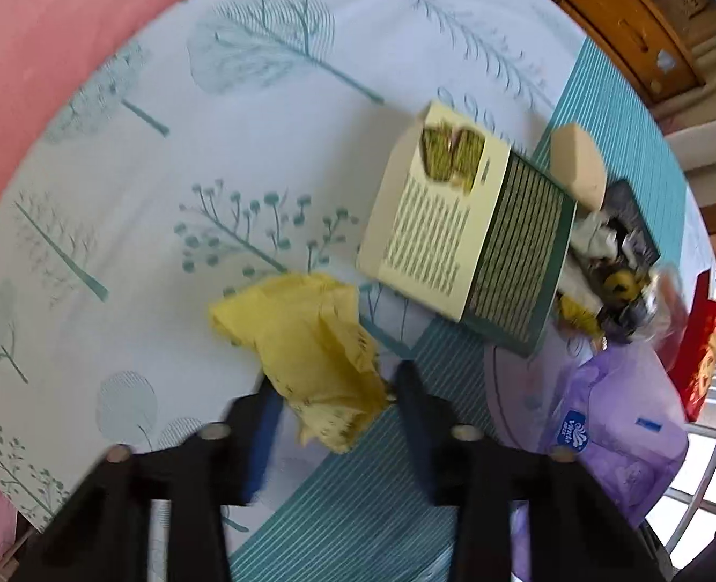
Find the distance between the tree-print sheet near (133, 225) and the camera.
~12.2 cm

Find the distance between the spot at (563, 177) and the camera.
~15.6 cm

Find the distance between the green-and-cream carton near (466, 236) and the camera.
~12.3 cm

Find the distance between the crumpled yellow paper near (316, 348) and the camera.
~9.5 cm

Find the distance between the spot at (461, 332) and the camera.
~15.6 cm

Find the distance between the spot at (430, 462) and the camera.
~7.4 cm

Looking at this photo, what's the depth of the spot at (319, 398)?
~9.3 cm

